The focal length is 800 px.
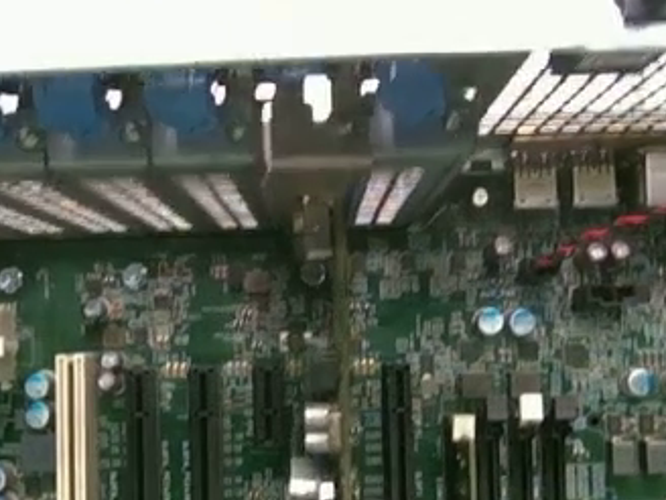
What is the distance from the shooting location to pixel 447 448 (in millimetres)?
255

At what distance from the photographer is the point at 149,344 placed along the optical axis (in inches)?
10.19

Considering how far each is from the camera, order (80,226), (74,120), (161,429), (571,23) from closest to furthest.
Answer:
(571,23) < (74,120) < (80,226) < (161,429)

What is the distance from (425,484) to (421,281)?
0.214 ft

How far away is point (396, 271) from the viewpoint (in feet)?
0.861

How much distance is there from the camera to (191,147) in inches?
6.09

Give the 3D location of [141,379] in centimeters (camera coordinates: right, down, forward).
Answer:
(-6.2, 4.1, 25.2)

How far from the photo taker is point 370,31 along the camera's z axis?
11.4 centimetres

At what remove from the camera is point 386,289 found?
0.858ft

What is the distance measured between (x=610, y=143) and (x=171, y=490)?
0.565 ft

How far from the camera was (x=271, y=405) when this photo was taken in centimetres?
25.4

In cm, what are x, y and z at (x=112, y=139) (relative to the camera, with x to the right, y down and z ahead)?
(-4.3, -2.1, 15.3)

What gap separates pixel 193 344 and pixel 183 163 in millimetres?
114

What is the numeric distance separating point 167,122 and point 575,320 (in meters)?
0.164

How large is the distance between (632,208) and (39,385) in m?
0.195

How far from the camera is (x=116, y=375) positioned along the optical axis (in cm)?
25.2

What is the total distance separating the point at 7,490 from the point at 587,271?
201 mm

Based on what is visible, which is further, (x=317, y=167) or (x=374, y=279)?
(x=374, y=279)

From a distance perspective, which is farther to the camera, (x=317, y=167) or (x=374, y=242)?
(x=374, y=242)

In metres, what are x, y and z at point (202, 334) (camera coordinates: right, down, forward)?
(-0.043, 0.028, 0.260)

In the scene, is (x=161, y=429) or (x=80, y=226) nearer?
(x=80, y=226)

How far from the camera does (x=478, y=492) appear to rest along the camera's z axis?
0.822ft

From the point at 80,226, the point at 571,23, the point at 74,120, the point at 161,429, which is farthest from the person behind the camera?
the point at 161,429
